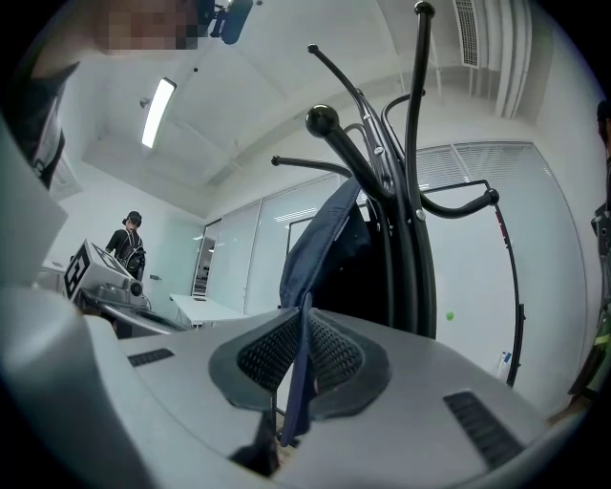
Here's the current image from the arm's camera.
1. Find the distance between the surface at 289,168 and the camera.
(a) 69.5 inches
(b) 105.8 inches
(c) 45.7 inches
a
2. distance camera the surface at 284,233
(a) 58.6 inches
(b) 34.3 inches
a
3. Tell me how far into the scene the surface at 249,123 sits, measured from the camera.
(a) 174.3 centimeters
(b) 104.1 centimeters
a
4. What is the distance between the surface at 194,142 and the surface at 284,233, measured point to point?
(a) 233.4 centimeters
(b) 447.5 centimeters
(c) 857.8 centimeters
a
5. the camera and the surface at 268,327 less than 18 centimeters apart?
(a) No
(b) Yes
b
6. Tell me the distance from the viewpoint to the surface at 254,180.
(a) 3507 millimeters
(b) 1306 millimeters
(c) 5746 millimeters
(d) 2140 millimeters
d
